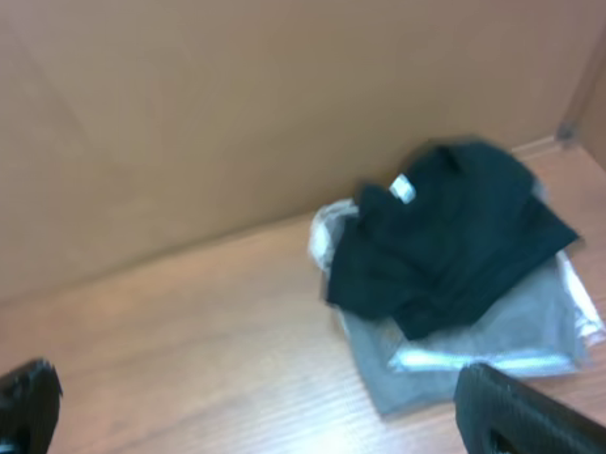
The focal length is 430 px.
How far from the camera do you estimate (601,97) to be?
632 mm

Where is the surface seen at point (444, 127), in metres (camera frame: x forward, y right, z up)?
(0.639, 0.202, 0.144)

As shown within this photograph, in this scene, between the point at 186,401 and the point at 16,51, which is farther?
the point at 186,401

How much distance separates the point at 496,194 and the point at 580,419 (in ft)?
1.597

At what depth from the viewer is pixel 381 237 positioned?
49.3cm

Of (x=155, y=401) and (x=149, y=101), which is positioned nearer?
(x=149, y=101)

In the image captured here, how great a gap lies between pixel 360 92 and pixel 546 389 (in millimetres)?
417

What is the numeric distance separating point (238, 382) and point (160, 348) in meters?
0.136

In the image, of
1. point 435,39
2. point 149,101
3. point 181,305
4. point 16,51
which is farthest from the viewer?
point 181,305

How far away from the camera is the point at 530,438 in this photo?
2.93 inches

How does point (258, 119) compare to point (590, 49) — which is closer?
point (258, 119)

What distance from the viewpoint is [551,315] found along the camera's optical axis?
486 mm

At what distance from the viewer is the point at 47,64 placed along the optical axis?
39.8 centimetres

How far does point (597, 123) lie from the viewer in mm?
659

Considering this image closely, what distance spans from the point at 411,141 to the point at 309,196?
0.567 ft

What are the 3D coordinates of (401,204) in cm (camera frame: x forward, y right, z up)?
(52.3, 11.6, 2.7)

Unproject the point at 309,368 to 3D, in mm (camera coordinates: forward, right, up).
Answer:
(573, 8, -190)

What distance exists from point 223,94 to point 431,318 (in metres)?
0.346

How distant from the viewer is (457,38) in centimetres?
51.7

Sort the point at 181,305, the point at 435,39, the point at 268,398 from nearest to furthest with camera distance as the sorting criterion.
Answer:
1. the point at 435,39
2. the point at 268,398
3. the point at 181,305

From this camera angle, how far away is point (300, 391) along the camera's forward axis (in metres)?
0.558

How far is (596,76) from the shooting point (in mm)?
627

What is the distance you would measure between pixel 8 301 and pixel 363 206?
64.1 centimetres
